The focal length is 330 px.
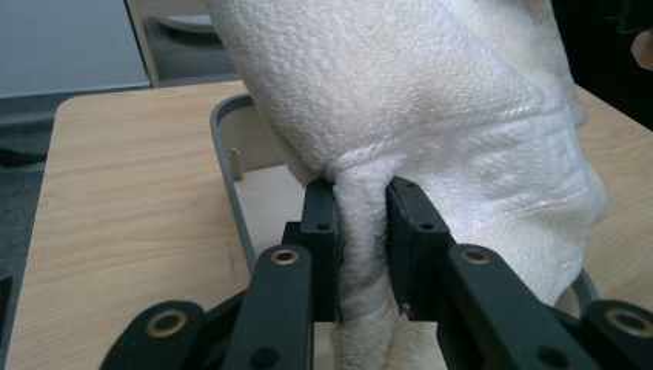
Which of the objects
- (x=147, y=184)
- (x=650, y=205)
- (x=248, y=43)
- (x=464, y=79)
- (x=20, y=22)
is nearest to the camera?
(x=248, y=43)

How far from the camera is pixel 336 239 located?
0.256 feet

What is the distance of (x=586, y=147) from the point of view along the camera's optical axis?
0.458 meters

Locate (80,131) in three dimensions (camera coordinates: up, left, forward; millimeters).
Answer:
(58, 268, 363)

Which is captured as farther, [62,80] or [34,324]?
[62,80]

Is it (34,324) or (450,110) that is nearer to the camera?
(450,110)

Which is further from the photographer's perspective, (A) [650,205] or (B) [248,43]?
(A) [650,205]

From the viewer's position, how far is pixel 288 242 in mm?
81

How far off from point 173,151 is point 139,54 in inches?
43.01

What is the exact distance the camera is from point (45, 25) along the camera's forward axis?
1.027 meters

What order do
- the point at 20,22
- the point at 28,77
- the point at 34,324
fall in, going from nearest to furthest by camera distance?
the point at 34,324, the point at 20,22, the point at 28,77

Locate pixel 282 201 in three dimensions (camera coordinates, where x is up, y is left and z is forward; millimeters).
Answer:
(-16, 41, 326)

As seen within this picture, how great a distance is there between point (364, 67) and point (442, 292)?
0.062 metres

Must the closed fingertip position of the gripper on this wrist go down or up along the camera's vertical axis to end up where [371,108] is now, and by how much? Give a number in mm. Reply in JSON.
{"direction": "up", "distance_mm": 28}

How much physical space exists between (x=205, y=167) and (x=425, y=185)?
287mm

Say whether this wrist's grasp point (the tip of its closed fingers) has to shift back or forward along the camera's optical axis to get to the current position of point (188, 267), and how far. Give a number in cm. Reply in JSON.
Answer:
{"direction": "forward", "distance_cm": 15.9}

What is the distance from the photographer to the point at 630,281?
1.024 ft

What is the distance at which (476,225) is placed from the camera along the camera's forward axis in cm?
11.8

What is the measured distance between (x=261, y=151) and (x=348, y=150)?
0.833ft

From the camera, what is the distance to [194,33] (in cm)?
174.1

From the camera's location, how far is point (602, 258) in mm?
328

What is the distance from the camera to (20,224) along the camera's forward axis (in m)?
0.925

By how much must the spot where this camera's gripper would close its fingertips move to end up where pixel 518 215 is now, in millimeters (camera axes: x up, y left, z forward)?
(-5, -63, 14)

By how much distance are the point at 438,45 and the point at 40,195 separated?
0.360 meters

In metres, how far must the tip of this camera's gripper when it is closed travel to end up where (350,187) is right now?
0.021

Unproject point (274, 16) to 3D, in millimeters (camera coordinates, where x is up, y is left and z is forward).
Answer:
(42, 13, 83)

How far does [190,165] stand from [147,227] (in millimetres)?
82
